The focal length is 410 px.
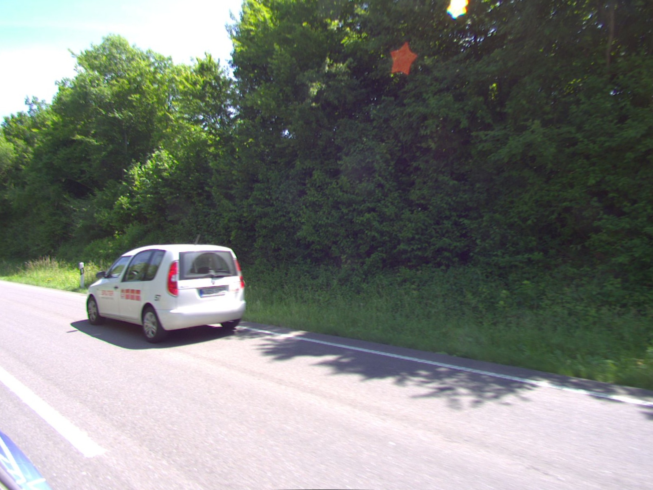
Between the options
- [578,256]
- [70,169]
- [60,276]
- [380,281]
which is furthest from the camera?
[70,169]

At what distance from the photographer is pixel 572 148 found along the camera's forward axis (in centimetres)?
848

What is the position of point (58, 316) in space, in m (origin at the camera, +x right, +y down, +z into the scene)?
(-6.31, 1.64, 9.61)

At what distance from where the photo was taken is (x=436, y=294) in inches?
379

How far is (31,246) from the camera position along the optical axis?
3463 centimetres

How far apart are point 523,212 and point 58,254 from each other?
111ft

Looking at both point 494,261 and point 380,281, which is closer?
point 494,261

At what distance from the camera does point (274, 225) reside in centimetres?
1557

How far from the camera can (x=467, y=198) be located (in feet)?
33.5

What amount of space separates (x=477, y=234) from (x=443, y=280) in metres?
1.40

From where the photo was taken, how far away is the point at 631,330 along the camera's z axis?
6.54m

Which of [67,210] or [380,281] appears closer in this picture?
[380,281]

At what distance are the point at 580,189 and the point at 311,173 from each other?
847 centimetres

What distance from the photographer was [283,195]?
14322 mm

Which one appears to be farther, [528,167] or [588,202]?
[528,167]

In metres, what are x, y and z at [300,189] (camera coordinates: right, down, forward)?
(-0.89, -1.87, 14.19)

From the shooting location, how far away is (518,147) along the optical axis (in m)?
8.39

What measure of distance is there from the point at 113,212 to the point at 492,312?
26.9 metres

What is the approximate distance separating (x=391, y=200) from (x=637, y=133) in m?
6.54

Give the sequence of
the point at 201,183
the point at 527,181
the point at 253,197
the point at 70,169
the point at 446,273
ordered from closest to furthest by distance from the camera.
1. the point at 527,181
2. the point at 446,273
3. the point at 253,197
4. the point at 201,183
5. the point at 70,169

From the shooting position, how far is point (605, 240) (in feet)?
26.6

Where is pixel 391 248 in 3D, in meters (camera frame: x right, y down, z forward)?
(1.86, 0.10, 11.62)

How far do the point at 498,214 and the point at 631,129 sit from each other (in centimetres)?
299
